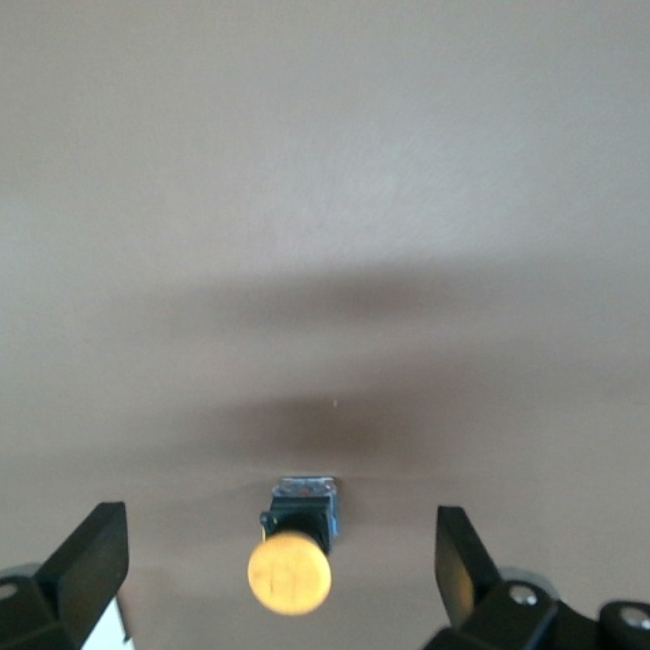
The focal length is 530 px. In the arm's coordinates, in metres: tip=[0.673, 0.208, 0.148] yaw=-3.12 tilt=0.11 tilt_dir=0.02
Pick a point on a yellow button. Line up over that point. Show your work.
Yellow button: pixel (288, 567)
Going straight down, the gripper lands at: (327, 400)
Error right in the image ~ -0.012 m
Error up in the image ~ -0.059 m
Image right, in the arm's axes = (cos(yaw), sin(yaw)) = (cos(-3.12), sin(-3.12)) = (-1.000, -0.022)
Image up, in the arm's axes = (-sin(yaw), cos(yaw)) = (0.022, -1.000)
Move = error right * image right + error up * image up = -0.012 * (-1.000, -0.022) + (-0.059) * (0.022, -1.000) = (0.011, 0.059) m
Goal = tip + move = (0.673, 0.208) + (0.011, 0.059) = (0.684, 0.267) m
Length of the move = sqrt(0.011**2 + 0.059**2) = 0.060 m
Lined up before the move (within 0.02 m)? 0.060 >= 0.02, so no
